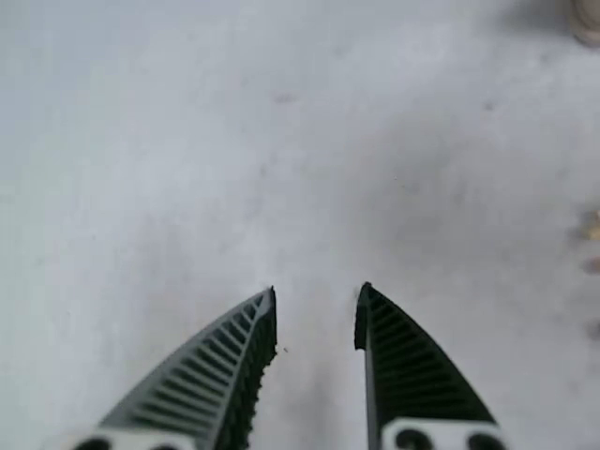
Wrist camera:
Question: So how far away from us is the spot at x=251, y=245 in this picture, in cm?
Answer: about 18.5 cm

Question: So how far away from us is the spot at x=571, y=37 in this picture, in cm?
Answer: about 17.0 cm

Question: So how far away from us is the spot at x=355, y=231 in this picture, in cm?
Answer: about 17.2 cm

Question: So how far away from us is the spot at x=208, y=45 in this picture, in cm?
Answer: about 24.0 cm

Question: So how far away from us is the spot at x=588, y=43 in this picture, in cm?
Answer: about 16.7 cm

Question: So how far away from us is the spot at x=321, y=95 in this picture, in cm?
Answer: about 20.1 cm

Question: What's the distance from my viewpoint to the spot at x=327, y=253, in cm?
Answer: about 17.2 cm

